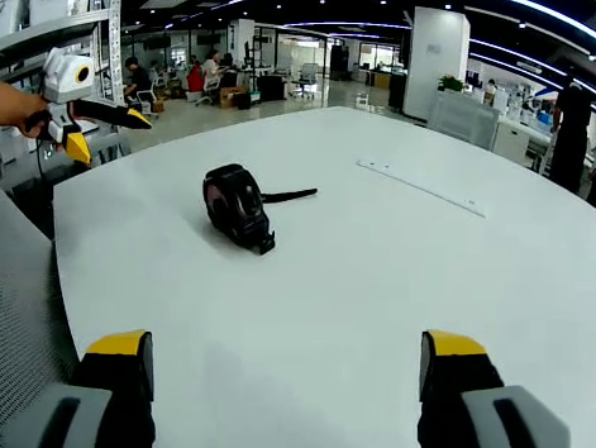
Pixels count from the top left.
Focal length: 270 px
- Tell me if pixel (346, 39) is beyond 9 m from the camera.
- No.
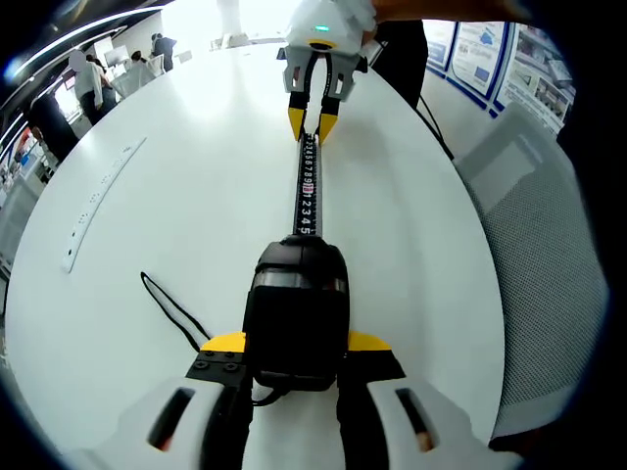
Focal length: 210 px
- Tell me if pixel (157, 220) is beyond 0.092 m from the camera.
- Yes.
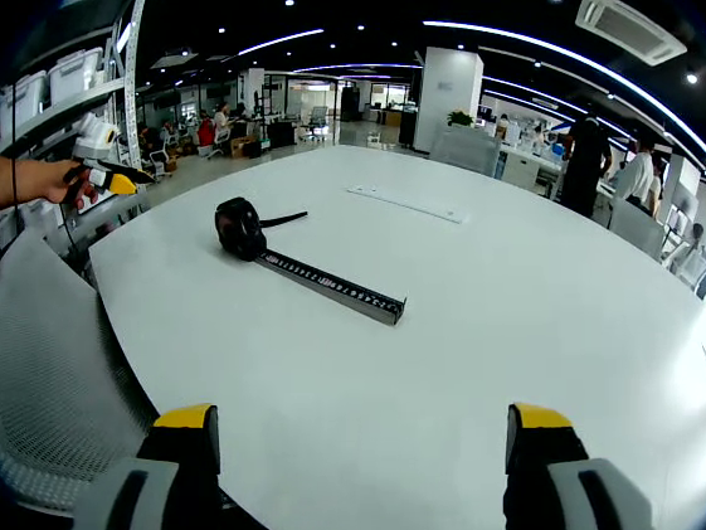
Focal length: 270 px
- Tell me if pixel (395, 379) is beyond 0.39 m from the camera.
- No.
